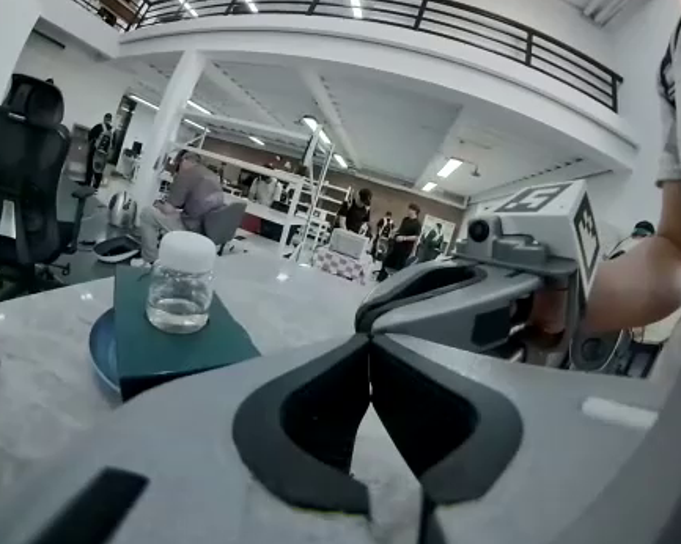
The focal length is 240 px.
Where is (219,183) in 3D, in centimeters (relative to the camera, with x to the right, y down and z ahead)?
(-107.0, -72.8, 187.0)

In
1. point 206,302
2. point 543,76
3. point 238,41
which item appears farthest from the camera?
point 238,41

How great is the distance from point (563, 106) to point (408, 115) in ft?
7.019

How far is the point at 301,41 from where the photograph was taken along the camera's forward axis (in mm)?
1742

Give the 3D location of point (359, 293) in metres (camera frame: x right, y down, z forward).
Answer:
(0.073, 0.084, 0.937)

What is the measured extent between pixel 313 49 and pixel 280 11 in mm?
1149

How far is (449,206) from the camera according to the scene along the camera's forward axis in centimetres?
482.9

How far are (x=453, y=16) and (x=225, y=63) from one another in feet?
11.181

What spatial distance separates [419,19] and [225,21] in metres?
2.338

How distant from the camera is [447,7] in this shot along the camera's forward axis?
57.88 inches

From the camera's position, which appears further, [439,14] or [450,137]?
[450,137]

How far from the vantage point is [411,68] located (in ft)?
5.259

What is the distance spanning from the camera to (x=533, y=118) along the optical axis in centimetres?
146.4

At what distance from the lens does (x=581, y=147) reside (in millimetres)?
1476

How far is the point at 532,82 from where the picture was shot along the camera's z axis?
1.325 metres

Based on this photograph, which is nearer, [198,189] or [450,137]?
[198,189]

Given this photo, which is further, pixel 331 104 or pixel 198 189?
pixel 331 104

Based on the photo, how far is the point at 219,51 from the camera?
194.8 cm

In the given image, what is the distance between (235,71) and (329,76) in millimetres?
1824

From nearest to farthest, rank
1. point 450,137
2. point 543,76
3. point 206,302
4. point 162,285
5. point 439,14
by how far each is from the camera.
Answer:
point 162,285 → point 206,302 → point 543,76 → point 439,14 → point 450,137

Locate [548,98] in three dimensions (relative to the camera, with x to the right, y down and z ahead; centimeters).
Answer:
(199.2, -158.6, 136.2)

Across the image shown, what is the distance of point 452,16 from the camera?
4.910ft

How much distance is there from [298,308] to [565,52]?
12.626 feet
